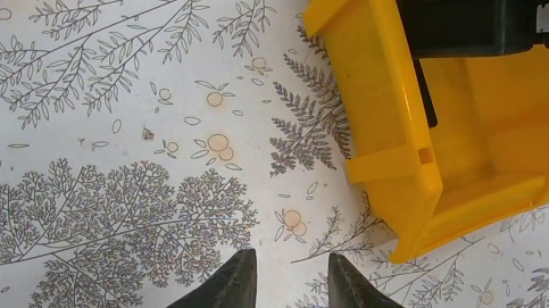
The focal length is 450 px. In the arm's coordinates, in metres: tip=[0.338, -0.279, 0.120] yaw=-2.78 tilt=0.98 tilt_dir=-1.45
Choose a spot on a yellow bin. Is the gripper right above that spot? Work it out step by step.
Yellow bin: at (523, 118)
Spot straight below the gripper: (229, 252)
Gap right in the image ~ 0.172 m
Gap up in the image ~ 0.081 m
Image right, in the arm's axes = (cos(yaw), sin(yaw)) = (cos(-2.78), sin(-2.78)) = (-0.935, -0.354)
Image up, in the arm's axes = (-sin(yaw), cos(yaw)) = (0.354, -0.935)
Move = gap right * image right + gap up * image up = 0.172 * (-0.935, -0.354) + 0.081 * (0.354, -0.935) = (-0.132, -0.137) m
Target = tip + move = (0.338, -0.279) + (-0.132, -0.137) = (0.206, -0.416) m
Length of the move = sqrt((-0.132)**2 + (-0.137)**2) = 0.190 m
Lined up (within 0.02 m)? 0.190 >= 0.02, so no
